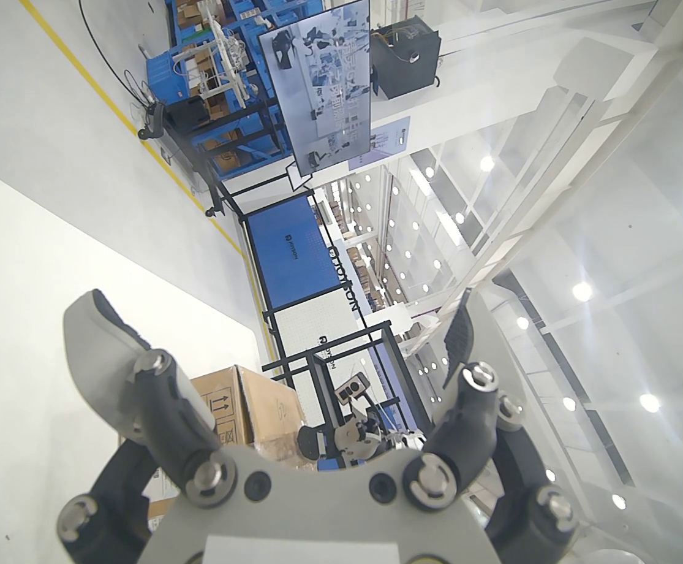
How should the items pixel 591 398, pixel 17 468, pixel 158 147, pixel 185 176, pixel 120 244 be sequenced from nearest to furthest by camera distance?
pixel 17 468, pixel 120 244, pixel 158 147, pixel 185 176, pixel 591 398

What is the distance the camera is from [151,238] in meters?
1.702

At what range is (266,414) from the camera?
1.285ft

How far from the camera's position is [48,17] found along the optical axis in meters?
1.248

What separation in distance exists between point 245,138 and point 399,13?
3.016 meters

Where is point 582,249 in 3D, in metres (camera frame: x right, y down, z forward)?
(3.655, -0.487, 4.511)

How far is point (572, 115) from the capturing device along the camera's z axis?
4096 mm

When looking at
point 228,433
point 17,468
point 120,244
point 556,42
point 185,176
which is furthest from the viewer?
point 556,42

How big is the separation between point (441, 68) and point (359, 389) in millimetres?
4242

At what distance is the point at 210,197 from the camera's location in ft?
10.264

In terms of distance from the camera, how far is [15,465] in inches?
7.87

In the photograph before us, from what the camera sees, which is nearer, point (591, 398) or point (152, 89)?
point (152, 89)

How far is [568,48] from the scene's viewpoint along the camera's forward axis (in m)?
3.501

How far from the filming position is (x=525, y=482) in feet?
0.234

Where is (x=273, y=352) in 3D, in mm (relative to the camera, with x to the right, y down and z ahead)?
(-781, 813, 3332)

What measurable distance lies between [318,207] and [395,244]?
9.492 feet

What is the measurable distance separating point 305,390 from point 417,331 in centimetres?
387.9

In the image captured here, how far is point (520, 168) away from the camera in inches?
177.37

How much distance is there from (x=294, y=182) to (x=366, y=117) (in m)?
1.075

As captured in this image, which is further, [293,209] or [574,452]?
[574,452]

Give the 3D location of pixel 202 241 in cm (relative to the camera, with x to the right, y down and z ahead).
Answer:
(-123.8, -36.3, 252.4)

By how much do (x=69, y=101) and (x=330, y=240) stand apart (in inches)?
110.67

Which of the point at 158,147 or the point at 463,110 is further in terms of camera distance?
the point at 463,110
